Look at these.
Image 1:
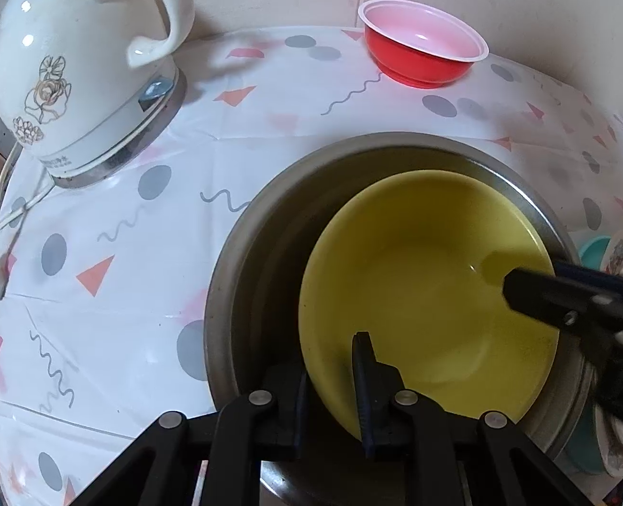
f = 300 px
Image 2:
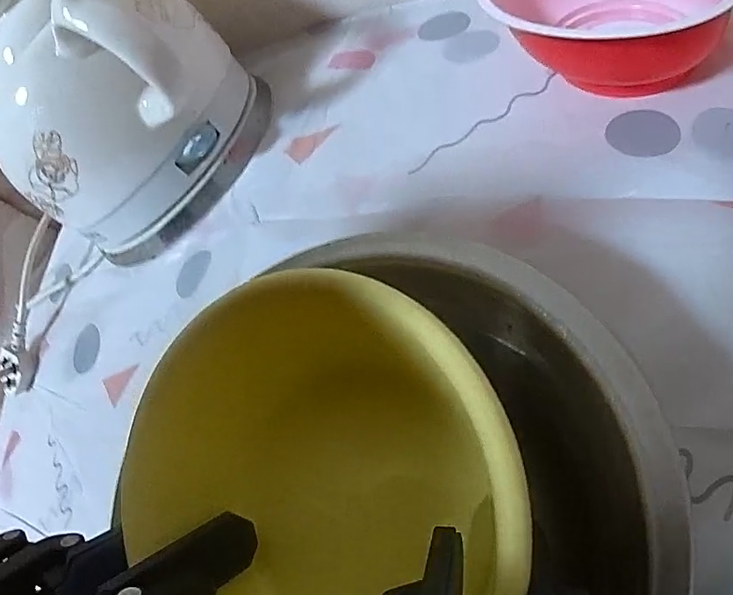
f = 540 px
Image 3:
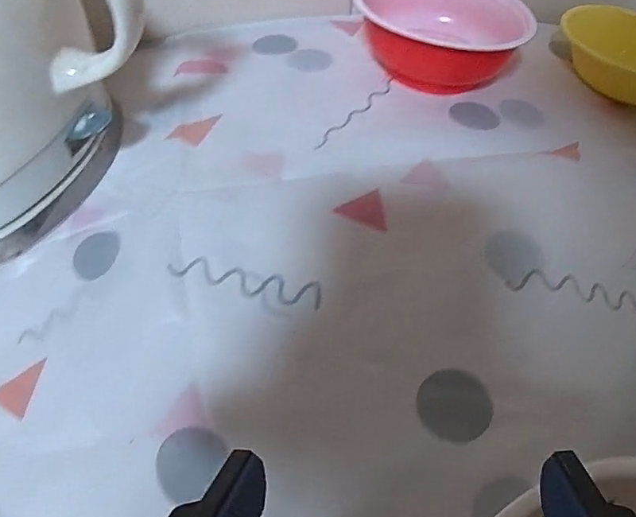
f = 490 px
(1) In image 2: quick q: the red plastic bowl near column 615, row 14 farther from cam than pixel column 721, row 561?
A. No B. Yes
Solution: B.
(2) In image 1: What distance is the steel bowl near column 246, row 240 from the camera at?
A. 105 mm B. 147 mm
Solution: A.
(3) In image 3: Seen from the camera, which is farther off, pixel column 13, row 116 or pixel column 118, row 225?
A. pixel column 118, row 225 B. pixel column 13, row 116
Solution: A.
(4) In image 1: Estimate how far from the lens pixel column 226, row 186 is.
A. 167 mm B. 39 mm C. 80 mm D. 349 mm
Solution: A.
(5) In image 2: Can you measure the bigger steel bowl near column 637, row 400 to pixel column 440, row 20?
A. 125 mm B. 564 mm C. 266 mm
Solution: C.
